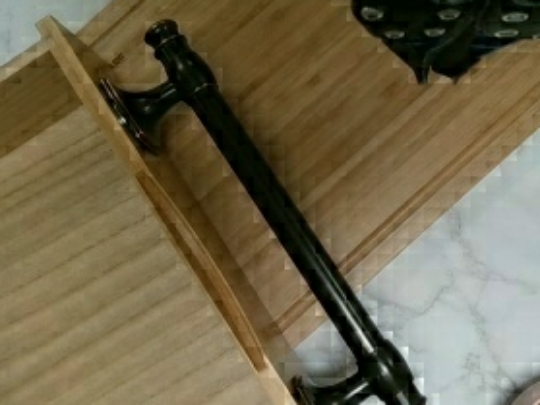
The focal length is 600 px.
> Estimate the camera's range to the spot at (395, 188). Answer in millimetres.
437
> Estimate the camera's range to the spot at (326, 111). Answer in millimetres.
447
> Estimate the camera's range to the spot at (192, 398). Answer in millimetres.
440
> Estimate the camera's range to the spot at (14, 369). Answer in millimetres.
457
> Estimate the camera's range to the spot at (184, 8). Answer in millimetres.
467
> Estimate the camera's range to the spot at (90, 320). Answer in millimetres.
452
